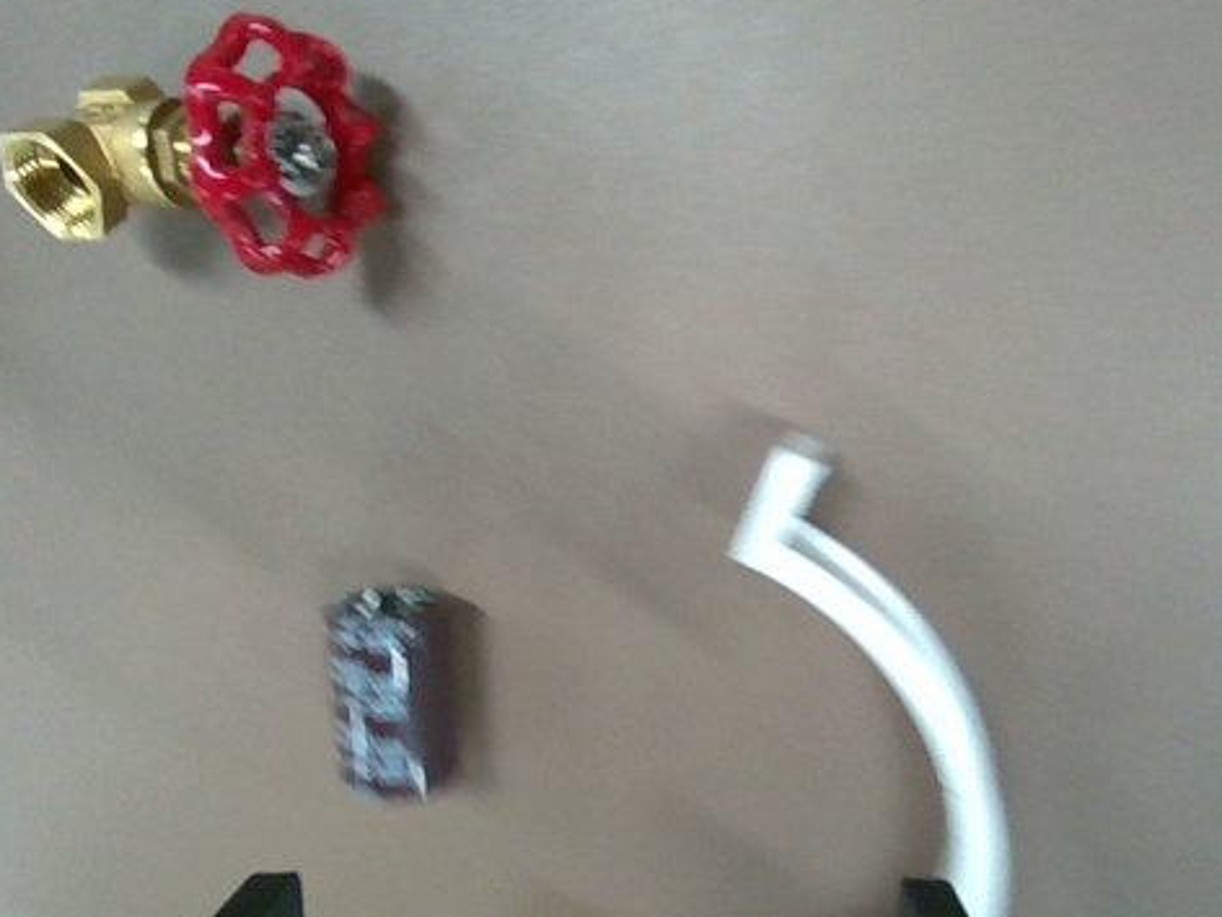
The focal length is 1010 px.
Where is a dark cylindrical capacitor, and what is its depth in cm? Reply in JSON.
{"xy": [389, 692], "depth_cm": 23.2}
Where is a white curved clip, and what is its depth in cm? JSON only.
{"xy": [930, 724], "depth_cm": 20.8}
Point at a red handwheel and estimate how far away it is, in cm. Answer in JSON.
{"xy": [218, 156], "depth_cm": 18.6}
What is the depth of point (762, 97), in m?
0.205
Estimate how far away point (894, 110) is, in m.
0.200
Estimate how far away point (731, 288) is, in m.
0.216
